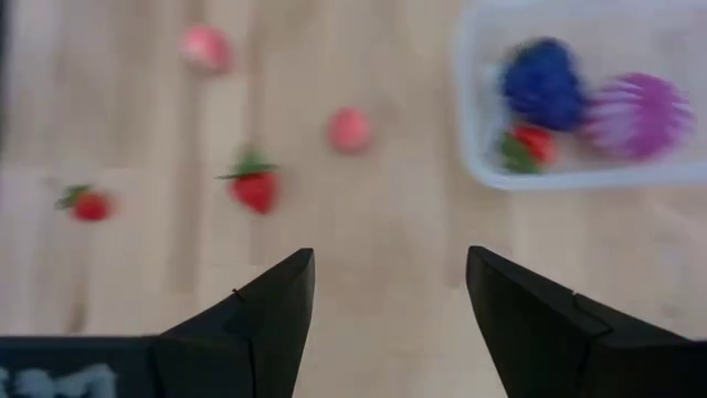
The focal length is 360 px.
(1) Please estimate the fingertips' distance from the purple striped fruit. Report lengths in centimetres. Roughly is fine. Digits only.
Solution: 21
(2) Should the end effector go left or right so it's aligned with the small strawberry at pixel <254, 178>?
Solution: left
